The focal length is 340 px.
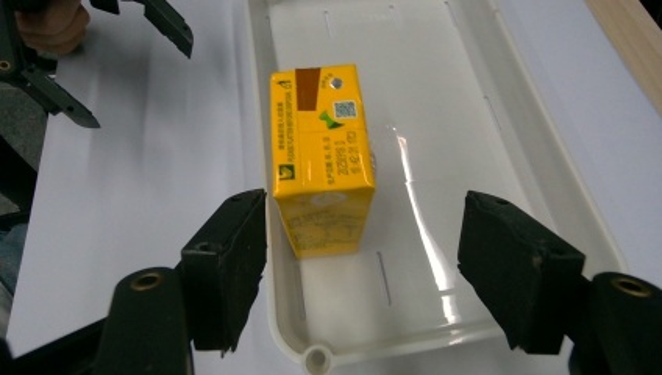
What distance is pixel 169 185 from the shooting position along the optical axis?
253 mm

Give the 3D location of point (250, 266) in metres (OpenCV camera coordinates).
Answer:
(-0.020, 0.019, 0.083)

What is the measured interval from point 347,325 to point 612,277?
0.553 ft

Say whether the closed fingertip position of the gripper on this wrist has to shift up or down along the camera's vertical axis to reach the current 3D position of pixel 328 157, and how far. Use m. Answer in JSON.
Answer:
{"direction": "up", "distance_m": 0.019}

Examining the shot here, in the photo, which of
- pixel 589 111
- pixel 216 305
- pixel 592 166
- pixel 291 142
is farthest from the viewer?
pixel 589 111

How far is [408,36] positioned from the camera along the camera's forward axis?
320mm

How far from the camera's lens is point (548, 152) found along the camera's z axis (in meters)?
0.241

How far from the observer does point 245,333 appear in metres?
0.212

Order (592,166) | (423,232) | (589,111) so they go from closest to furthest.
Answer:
(423,232), (592,166), (589,111)

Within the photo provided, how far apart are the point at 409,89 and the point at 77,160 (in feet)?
0.896

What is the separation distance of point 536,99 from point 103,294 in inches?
12.90

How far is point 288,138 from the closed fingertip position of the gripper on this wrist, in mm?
49

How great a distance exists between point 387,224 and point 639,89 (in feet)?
0.878

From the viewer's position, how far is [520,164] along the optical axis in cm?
26.2

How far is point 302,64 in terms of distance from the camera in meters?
0.303

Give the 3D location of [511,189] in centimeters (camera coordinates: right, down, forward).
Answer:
(13.6, 0.2, 25.4)

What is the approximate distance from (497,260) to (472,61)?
0.277 m

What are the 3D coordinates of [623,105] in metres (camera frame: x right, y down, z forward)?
(0.256, -0.071, 0.294)

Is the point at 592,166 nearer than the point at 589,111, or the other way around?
the point at 592,166

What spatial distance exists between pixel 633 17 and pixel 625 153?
171mm

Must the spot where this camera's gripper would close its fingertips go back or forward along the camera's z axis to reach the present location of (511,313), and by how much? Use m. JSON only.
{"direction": "back", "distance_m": 0.037}

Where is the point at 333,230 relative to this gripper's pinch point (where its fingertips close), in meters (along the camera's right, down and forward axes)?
(-0.007, 0.016, 0.068)

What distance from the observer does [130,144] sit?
0.267m

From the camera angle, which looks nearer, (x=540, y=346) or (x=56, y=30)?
(x=540, y=346)

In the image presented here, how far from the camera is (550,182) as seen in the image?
0.793ft

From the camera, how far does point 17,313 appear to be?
0.213m

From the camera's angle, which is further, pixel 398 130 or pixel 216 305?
pixel 398 130
